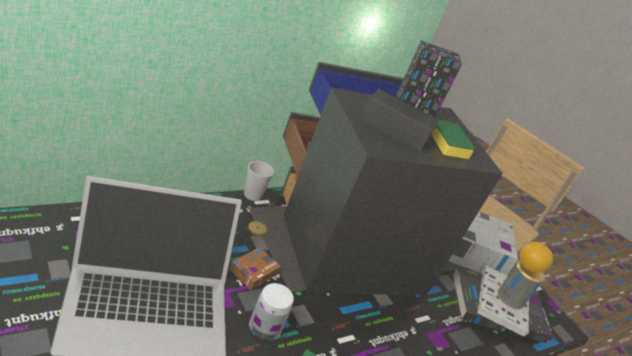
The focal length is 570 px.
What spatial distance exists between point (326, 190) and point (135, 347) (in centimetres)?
51.3

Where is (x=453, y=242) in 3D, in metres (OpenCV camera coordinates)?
(0.328, 0.153, 1.357)

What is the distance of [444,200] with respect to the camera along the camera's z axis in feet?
4.117

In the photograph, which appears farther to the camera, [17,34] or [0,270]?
[17,34]

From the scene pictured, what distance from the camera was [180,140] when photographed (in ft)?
5.714

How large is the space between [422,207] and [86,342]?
28.59 inches

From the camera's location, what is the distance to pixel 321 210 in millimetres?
1308

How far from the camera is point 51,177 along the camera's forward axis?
5.281 feet

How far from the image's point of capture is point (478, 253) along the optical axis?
1580mm

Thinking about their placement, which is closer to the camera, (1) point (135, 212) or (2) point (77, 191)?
(1) point (135, 212)

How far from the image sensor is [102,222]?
116.4cm

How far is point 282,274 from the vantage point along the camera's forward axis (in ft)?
4.464

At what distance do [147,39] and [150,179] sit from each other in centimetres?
47.8

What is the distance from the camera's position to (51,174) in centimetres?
160.2

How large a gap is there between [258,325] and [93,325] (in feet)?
1.040

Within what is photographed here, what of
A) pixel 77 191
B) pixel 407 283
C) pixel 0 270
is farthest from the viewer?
pixel 77 191

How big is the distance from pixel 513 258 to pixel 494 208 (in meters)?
1.307

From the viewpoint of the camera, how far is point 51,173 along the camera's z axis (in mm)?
1602

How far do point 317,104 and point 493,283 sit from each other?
0.665 m

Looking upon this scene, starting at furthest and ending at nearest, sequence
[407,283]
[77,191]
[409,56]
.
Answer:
[409,56] > [77,191] > [407,283]

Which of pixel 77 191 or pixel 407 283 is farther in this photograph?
pixel 77 191

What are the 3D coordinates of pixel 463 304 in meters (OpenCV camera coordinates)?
(0.376, 0.322, 1.452)

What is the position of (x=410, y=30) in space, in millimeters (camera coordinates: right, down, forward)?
(314, -490, 1901)
